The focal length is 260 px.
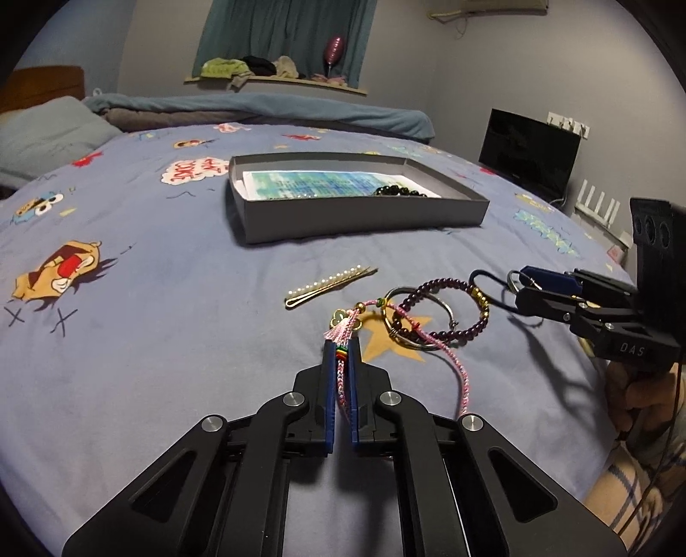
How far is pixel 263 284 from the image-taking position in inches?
6.09

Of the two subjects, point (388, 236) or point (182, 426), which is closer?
point (182, 426)

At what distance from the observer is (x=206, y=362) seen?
103 mm

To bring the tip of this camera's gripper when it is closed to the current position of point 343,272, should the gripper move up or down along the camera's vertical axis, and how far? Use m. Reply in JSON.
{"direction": "up", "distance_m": 0.042}

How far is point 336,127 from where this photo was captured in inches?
42.63

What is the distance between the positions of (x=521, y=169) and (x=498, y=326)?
1677 millimetres

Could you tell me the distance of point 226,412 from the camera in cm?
8.8

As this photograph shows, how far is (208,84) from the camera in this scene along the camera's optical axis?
1.486 meters

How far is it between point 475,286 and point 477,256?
0.061 m

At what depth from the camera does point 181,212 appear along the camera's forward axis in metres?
0.219

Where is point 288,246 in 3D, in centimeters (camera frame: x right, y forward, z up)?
(-4.2, 19.8, 2.8)

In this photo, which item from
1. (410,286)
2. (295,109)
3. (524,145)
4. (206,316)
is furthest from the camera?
(524,145)

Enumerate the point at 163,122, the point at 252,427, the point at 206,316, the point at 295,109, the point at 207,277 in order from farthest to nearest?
the point at 295,109 > the point at 163,122 > the point at 207,277 > the point at 206,316 > the point at 252,427

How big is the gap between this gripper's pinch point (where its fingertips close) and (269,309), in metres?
0.045

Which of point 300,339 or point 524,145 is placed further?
point 524,145

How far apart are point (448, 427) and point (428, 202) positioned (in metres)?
0.221

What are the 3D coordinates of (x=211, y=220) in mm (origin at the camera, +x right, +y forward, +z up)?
(-121, 215, 58)

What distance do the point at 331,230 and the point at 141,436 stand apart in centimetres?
19.6

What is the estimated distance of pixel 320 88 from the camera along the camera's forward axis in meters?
1.884

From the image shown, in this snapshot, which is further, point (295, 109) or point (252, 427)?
point (295, 109)

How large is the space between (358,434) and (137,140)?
2.997 ft

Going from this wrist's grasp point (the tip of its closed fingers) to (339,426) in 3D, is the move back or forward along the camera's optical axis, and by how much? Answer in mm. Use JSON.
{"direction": "back", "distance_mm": 33}

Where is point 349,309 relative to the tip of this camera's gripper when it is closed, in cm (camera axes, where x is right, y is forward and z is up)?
(0.3, 1.8, 2.0)

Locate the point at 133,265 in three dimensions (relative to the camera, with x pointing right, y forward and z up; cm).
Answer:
(-15.0, 14.5, 1.3)

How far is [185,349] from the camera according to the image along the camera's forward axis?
104mm

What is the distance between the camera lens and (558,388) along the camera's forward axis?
12.4 centimetres

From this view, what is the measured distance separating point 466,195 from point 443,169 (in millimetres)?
390
